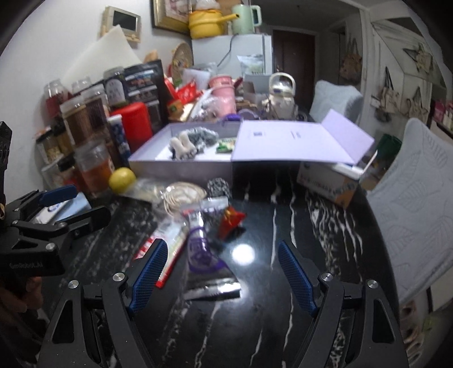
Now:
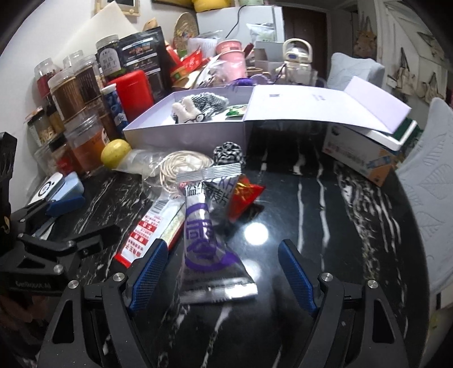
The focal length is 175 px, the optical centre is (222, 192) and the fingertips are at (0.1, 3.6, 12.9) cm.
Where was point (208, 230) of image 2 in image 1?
[206, 245]
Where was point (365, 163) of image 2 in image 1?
[332, 190]
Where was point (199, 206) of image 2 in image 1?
[199, 228]
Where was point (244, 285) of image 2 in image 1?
[231, 283]
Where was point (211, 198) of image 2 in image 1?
[207, 223]
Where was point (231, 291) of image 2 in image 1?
[222, 288]
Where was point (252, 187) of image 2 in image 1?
[236, 214]
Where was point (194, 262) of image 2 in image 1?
[196, 266]
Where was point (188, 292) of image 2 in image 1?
[190, 290]
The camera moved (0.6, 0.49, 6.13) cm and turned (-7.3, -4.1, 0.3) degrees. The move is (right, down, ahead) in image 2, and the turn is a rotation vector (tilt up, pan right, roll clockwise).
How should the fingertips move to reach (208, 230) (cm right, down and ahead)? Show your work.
In image 1: (206, 245)
Lens distortion: too large to triangulate
Estimated depth ≈ 12.5 cm
Right of the camera = (x - centre x) · depth / focal length = (208 - 222) · 12.5 / 175 = -1.0 cm
Down from the camera = (y - centre y) · depth / focal length = (230 - 192) · 12.5 / 175 = 2.7 cm
From the fingertips = (right, down, depth) - fingertips = (-1.0, 2.7, 12.5) - (0.1, 3.6, 12.9) = (-1.1, -0.9, -0.4) cm
Between the fingers? yes
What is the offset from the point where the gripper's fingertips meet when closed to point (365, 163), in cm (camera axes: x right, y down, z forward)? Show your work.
In image 1: (332, 190)
Lens distortion: too large to triangulate
Estimated depth ≈ 19.0 cm
Right of the camera ≈ 20.9 cm
Down from the camera ≈ -4.4 cm
From the fingertips = (right, down, depth) - fingertips = (20.9, -4.4, 19.0) - (0.1, 3.6, 12.9) = (20.8, -8.0, 6.1) cm
Between the fingers? no
